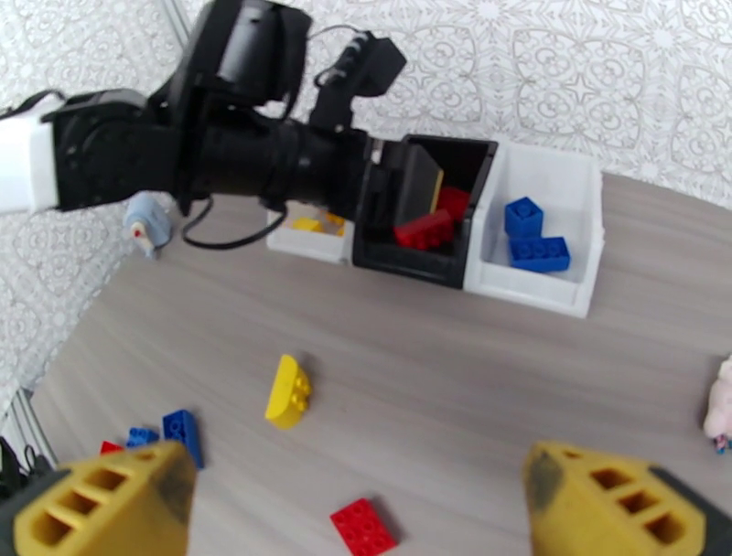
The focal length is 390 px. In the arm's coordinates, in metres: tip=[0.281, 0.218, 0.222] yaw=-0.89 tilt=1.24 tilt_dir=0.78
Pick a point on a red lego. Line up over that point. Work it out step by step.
Red lego: pixel (357, 522)
Where the gripper would land: (439, 527)
Offset right in the picture ~ -0.060 m
Offset up in the picture ~ 0.007 m
Picture right, in the arm's axes = (cos(yaw), sin(yaw)) = (cos(-0.89), sin(-0.89)) = (0.629, -0.777)
Picture up, in the arm's axes = (-sin(yaw), cos(yaw)) = (0.777, 0.629)
Move = offset right * picture right + offset up * picture up = -0.060 * (0.629, -0.777) + 0.007 * (0.777, 0.629) = (-0.032, 0.051) m
Goal = tip + move = (0.281, 0.218) + (-0.032, 0.051) = (0.249, 0.269) m
Distance to move = sqrt((-0.032)**2 + 0.051**2) = 0.060 m
Already lined up (within 0.02 m)? 0.060 >= 0.02, so no
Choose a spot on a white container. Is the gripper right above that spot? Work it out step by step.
White container: pixel (563, 182)
Where the gripper would land: (439, 527)
Offset right in the picture ~ 0.193 m
Offset up in the picture ~ 0.319 m
Picture right, in the arm's axes = (cos(yaw), sin(yaw)) = (cos(-0.89), sin(-0.89)) = (0.629, -0.777)
Picture up, in the arm's axes = (-sin(yaw), cos(yaw)) = (0.777, 0.629)
Move = offset right * picture right + offset up * picture up = 0.193 * (0.629, -0.777) + 0.319 * (0.777, 0.629) = (0.369, 0.051) m
Goal = tip + move = (0.281, 0.218) + (0.369, 0.051) = (0.650, 0.269) m
Distance to move = sqrt(0.369**2 + 0.051**2) = 0.373 m
Lined up (within 0.02 m)? 0.373 >= 0.02, so no
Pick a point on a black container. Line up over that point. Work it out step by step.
Black container: pixel (466, 159)
Where the gripper would land: (439, 527)
Offset right in the picture ~ 0.085 m
Offset up in the picture ~ 0.371 m
Picture right, in the arm's axes = (cos(yaw), sin(yaw)) = (cos(-0.89), sin(-0.89)) = (0.629, -0.777)
Picture up, in the arm's axes = (-sin(yaw), cos(yaw)) = (0.777, 0.629)
Move = offset right * picture right + offset up * picture up = 0.085 * (0.629, -0.777) + 0.371 * (0.777, 0.629) = (0.342, 0.167) m
Goal = tip + move = (0.281, 0.218) + (0.342, 0.167) = (0.623, 0.385) m
Distance to move = sqrt(0.342**2 + 0.167**2) = 0.381 m
Already lined up (within 0.02 m)? 0.381 >= 0.02, so no
